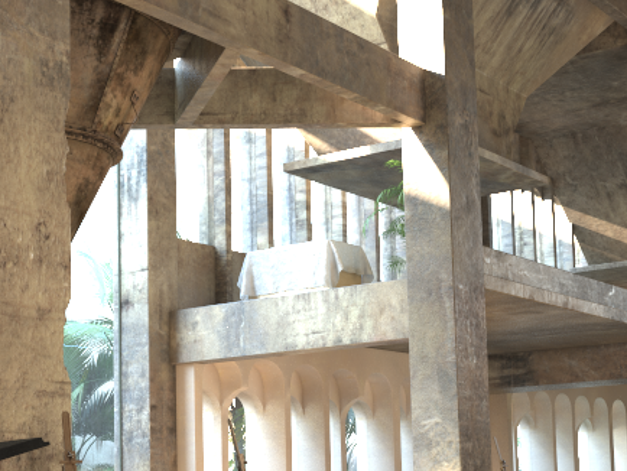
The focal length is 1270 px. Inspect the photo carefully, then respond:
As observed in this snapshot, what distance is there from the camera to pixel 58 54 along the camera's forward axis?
28.9ft

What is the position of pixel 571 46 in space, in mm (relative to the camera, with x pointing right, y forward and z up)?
(4184, 20708, 3039)

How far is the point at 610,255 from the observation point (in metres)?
28.0

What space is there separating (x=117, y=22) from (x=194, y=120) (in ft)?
8.66

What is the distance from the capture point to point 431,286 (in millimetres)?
14216

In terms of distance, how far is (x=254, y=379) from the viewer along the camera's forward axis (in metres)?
18.4

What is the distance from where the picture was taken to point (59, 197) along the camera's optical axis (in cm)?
863

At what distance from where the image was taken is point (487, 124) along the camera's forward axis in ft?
63.5

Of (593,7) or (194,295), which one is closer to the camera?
(194,295)

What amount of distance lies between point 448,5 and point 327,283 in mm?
3802

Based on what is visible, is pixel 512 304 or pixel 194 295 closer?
pixel 512 304

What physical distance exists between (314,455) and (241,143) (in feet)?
134

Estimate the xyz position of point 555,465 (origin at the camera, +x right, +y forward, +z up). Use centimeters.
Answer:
(489, 2519, -465)

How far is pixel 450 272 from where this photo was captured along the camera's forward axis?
1410 cm

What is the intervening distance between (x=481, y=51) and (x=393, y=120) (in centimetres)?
512

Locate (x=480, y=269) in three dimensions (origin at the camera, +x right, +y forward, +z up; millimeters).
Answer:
(1928, 14602, -394)

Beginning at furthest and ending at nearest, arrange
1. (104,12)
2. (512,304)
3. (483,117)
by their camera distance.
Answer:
1. (483,117)
2. (512,304)
3. (104,12)

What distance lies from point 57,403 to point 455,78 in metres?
7.76

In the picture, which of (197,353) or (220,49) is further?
(197,353)

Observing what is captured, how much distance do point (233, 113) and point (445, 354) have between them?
3604 mm

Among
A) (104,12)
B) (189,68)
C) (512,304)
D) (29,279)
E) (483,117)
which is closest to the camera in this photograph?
(29,279)

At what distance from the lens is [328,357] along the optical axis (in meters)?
19.3

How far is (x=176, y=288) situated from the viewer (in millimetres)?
17232
